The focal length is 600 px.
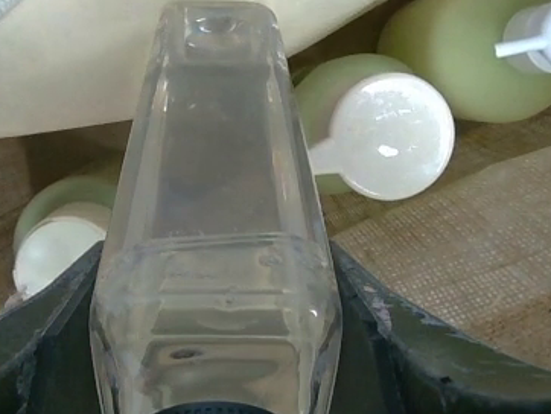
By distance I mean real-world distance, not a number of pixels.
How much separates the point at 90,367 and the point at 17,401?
1.38 inches

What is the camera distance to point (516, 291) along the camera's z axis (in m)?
0.204

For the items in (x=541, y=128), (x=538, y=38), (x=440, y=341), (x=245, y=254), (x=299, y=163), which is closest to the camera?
(x=440, y=341)

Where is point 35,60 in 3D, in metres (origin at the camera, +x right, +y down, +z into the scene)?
(-0.073, -0.045, 0.174)

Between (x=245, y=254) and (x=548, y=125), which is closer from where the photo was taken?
(x=245, y=254)

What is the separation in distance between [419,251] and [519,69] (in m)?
0.102

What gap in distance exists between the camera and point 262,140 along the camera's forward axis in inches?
5.64

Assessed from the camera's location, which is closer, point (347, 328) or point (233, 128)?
point (347, 328)

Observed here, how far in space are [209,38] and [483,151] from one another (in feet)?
0.599

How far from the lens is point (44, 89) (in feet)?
0.620

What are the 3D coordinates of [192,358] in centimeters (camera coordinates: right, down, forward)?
(-1.5, 2.7, 10.7)

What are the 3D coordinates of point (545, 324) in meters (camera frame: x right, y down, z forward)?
(0.082, 0.036, 0.190)

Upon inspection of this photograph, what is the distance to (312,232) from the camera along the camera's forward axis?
0.124m

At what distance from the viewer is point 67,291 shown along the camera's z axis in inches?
4.12

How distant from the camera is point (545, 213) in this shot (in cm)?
22.7

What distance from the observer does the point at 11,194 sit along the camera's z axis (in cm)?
31.3

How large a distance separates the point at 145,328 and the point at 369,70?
185 mm

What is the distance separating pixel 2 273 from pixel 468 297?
0.689 feet

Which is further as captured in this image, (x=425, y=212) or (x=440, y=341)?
(x=425, y=212)

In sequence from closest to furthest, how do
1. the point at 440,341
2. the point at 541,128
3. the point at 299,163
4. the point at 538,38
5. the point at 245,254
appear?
1. the point at 440,341
2. the point at 245,254
3. the point at 299,163
4. the point at 538,38
5. the point at 541,128

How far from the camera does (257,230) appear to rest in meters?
0.120

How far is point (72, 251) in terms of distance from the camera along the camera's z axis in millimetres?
245

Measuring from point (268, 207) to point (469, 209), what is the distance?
145 mm
